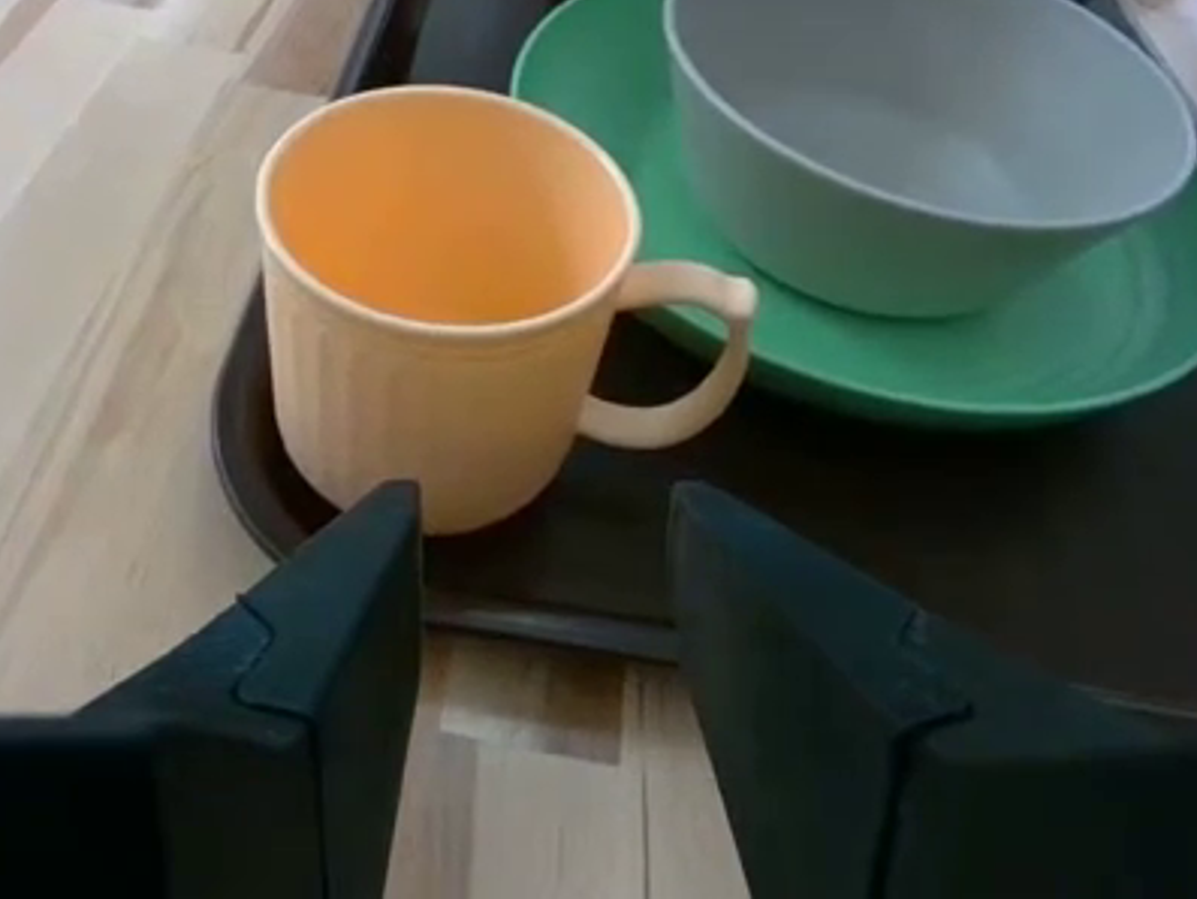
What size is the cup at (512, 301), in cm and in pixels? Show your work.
Physical span ≈ 10.8 cm
Endpoints: (270, 325), (741, 280)
Apparent span = √((741 - 270)² + (325 - 280)²) = 473 px
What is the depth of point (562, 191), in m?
0.246
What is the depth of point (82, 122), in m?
0.376
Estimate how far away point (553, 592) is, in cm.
25.8
